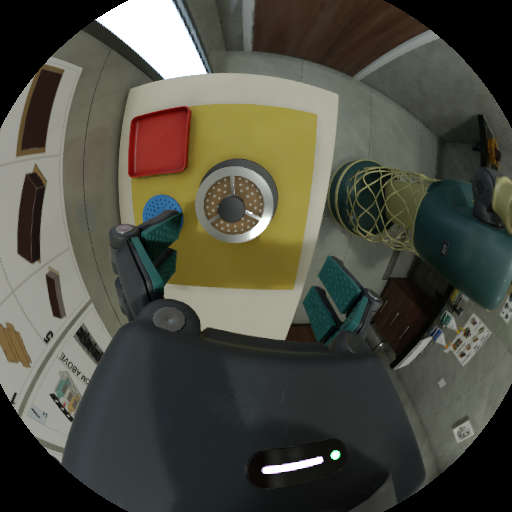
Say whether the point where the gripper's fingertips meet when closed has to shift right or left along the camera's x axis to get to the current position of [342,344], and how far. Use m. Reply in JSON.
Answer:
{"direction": "right", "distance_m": 0.032}

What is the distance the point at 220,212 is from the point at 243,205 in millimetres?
28

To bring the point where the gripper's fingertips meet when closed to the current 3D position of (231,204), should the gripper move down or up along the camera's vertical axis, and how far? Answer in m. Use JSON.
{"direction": "up", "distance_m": 0.065}

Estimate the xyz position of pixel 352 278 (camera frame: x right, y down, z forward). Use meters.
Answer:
(0.062, 0.015, 0.099)

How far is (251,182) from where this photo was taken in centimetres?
21.3

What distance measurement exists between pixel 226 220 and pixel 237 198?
2.9 cm

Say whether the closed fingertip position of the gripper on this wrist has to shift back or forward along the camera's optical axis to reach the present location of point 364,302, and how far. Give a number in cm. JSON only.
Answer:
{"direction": "back", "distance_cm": 5.4}

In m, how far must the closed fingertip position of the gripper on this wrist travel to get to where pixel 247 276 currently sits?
0.244

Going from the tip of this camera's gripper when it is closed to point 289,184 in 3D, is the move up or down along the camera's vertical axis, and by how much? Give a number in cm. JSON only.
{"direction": "up", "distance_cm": 13.5}

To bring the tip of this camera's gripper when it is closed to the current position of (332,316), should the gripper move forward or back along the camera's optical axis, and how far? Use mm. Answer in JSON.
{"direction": "back", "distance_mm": 20}

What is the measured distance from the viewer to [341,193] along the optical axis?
3.048ft

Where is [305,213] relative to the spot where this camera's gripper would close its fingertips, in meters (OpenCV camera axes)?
(0.099, -0.087, 0.185)

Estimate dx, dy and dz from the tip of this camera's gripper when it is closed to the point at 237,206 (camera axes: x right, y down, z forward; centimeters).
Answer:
(-1.7, -6.3, 6.4)

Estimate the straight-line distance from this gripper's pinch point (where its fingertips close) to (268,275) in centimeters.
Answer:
24.6

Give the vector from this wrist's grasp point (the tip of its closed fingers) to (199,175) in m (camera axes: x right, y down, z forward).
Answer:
(-0.096, -0.150, 0.145)

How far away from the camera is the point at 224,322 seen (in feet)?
1.450

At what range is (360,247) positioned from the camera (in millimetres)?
1298

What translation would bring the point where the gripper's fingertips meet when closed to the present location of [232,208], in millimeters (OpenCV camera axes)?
(-23, -61, 65)

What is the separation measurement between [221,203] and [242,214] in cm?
2.8

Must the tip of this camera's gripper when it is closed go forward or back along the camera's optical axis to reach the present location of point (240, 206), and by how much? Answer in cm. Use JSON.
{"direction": "forward", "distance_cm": 6.4}
